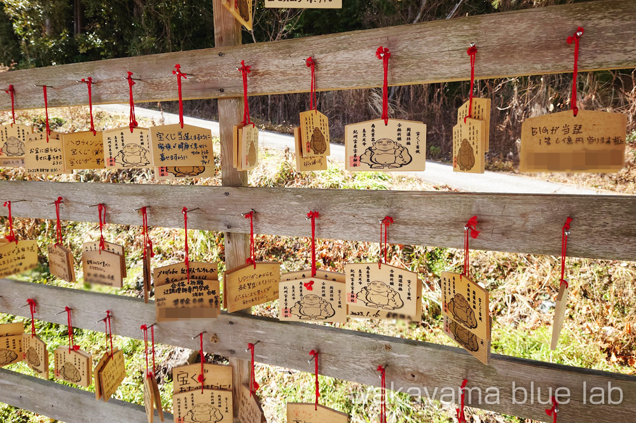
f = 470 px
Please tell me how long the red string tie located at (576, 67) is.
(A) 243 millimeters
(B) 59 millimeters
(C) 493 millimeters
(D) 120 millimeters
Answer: (D)
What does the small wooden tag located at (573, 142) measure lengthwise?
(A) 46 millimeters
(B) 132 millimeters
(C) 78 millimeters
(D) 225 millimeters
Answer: (B)
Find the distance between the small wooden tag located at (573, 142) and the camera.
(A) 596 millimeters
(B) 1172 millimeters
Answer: (A)
